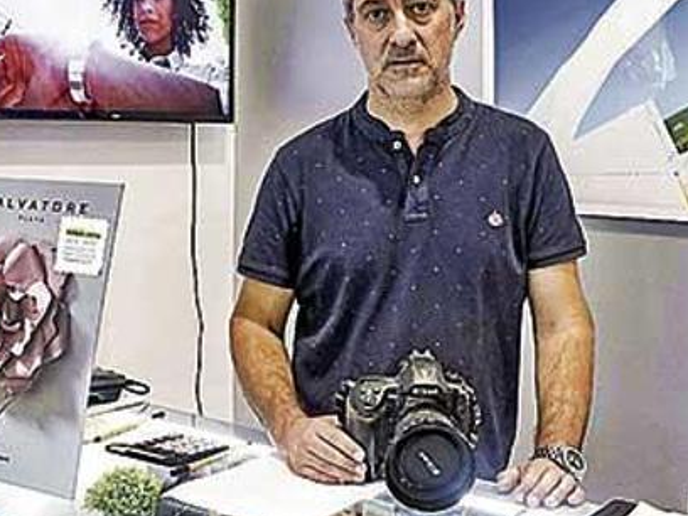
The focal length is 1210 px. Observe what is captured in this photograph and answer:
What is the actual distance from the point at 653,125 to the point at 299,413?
1239 millimetres

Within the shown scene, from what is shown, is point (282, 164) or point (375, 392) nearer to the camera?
point (375, 392)

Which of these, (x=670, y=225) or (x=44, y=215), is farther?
(x=670, y=225)

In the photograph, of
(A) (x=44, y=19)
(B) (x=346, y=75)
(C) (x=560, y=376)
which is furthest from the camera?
(B) (x=346, y=75)

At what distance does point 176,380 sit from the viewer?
3264mm

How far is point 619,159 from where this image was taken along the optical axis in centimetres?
277

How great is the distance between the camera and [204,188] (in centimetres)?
331

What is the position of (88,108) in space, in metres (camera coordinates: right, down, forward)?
(-0.60, -0.35, 2.83)

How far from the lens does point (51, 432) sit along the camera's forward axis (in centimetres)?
155

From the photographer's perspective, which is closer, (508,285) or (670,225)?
(508,285)

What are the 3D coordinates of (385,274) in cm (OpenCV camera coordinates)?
(7, 3, 212)

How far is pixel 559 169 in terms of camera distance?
2.18 meters

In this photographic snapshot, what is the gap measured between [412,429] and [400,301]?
2.21 ft

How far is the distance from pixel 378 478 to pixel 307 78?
74.7 inches

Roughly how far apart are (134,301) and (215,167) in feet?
1.52

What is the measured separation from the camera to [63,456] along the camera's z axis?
1.53 meters

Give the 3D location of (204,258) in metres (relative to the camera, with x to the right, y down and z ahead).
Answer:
(-0.38, 0.00, 3.33)

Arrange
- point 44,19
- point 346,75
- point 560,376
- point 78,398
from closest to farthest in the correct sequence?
point 78,398 < point 560,376 < point 44,19 < point 346,75

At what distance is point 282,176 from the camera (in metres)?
2.20

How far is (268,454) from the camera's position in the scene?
1723mm

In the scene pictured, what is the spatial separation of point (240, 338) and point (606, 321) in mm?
1099

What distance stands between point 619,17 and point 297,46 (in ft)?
3.06

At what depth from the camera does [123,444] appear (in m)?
1.74
